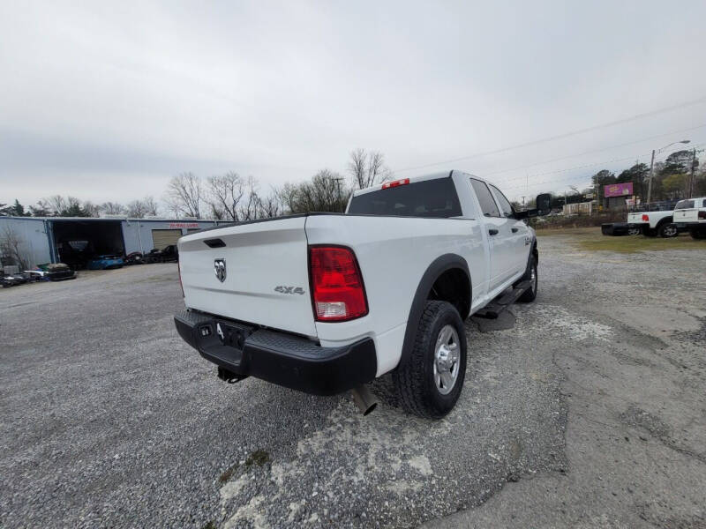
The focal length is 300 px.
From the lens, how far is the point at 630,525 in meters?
1.36

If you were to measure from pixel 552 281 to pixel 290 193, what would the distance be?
42722mm

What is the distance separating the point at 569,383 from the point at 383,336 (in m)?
2.03

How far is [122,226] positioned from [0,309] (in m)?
20.0

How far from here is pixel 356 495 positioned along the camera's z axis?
5.28 ft

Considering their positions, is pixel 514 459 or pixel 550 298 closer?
pixel 514 459

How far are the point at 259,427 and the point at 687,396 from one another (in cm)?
328

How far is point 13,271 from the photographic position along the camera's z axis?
1869 cm

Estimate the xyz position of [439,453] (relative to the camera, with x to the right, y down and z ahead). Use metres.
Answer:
(0.55, 1.19, 1.86)

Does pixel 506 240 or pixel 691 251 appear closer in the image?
pixel 506 240

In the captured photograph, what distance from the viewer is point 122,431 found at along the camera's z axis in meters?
2.31

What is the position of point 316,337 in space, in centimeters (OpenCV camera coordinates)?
(-19, 38, 153)

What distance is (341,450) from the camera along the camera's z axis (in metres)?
1.95

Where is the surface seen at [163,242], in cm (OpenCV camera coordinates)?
(-1872, -223, 2928)

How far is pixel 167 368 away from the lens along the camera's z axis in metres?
3.40

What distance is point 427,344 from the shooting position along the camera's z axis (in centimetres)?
192

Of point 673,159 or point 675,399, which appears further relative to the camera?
point 673,159

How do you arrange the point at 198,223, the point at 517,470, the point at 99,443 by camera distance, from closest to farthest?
the point at 517,470, the point at 99,443, the point at 198,223

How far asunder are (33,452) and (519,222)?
18.4 ft

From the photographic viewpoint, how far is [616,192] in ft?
152

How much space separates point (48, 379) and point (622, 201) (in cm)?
6496

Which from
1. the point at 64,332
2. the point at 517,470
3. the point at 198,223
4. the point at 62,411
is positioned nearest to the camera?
the point at 517,470

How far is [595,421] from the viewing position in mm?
2045
